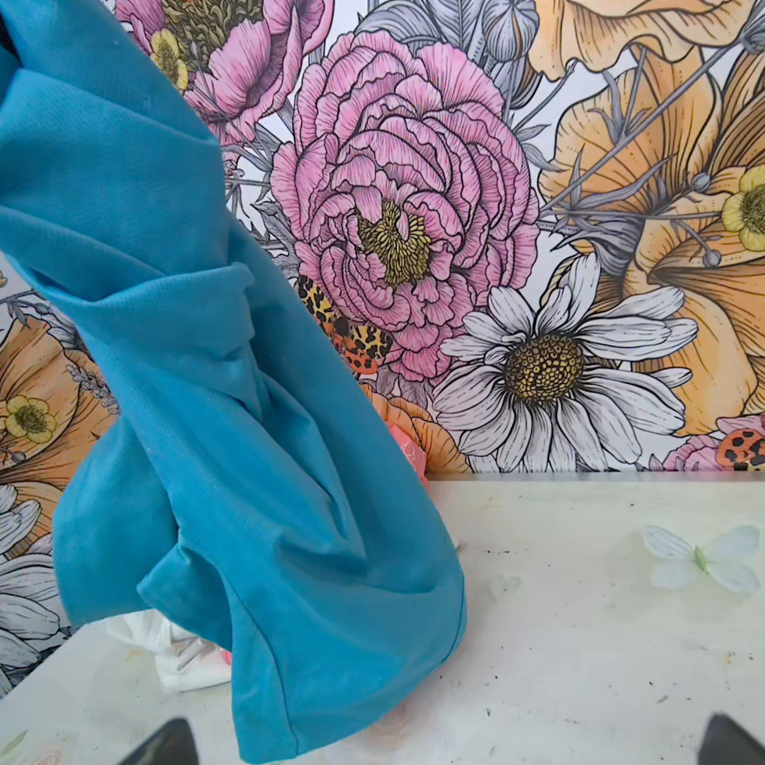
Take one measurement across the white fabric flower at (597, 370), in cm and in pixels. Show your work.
Actual size ~ 28.8 cm
Edges: (443, 347), (682, 383)
Size in pixels = sqrt((682 - 443)**2 + (383 - 347)**2) = 242 px
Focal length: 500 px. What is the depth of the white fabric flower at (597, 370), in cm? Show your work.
Distance = focal length * actual size / size in pixels = 500 * 28.8 / 242 = 59.5 cm
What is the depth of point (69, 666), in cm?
64.2
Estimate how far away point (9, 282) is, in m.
0.689
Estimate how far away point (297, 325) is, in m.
0.288
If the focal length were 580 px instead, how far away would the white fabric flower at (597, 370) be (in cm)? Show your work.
Distance = focal length * actual size / size in pixels = 580 * 28.8 / 242 = 69.0 cm
